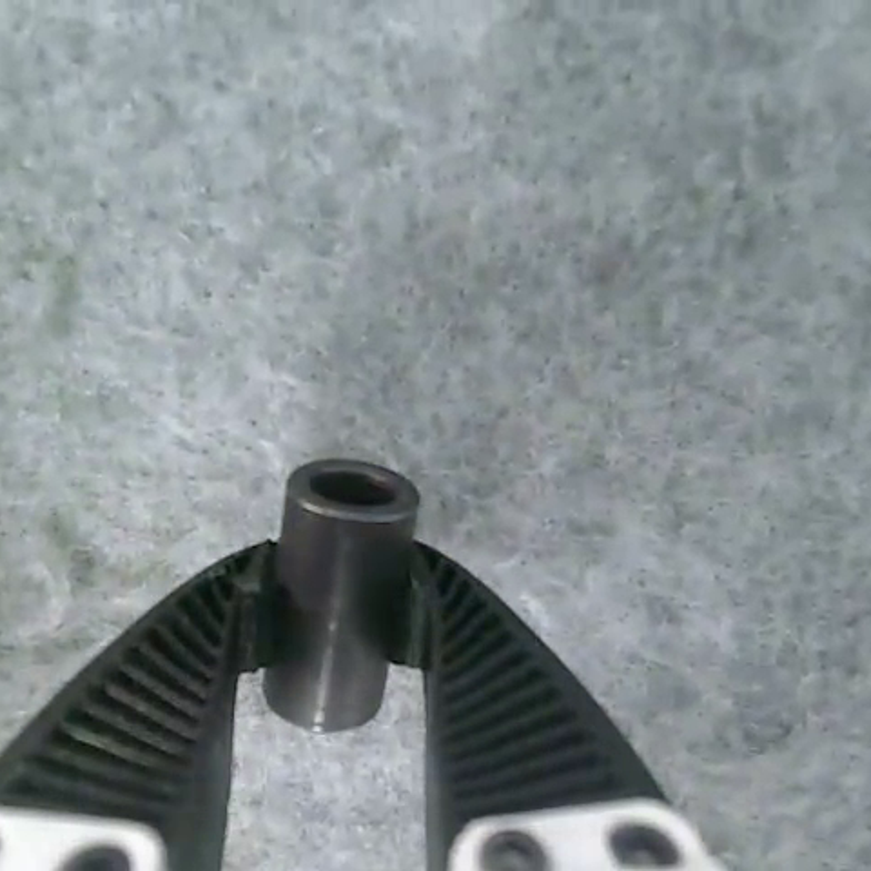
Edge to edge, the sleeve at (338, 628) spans 20 mm.
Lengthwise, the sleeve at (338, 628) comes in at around 40 mm.
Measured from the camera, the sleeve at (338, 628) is 115 mm away.
